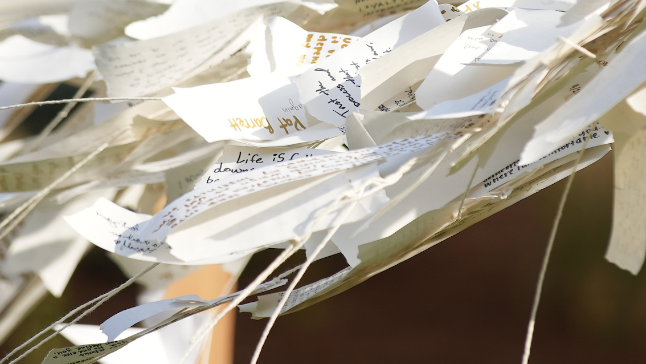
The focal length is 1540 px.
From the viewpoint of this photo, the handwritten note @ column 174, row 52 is 40.4 in away.
